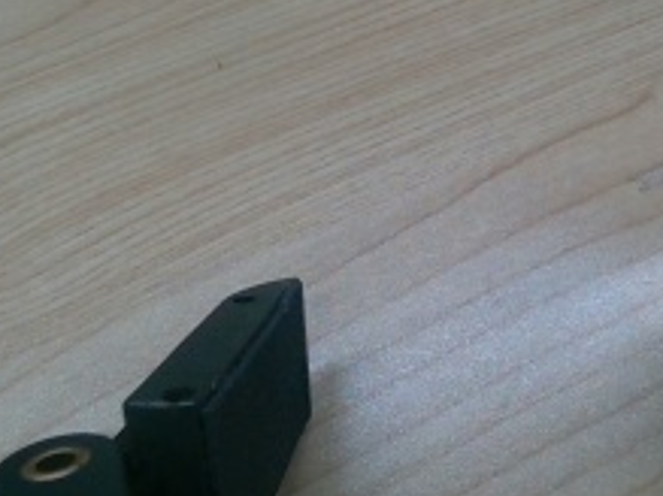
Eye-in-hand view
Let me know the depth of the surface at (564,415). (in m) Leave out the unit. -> 0.099
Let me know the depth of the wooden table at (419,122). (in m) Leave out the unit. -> 0.138
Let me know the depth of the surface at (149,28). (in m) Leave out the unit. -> 0.164
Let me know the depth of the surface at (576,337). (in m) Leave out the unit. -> 0.106
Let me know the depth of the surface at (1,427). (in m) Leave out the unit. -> 0.115
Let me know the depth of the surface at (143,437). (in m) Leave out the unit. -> 0.067
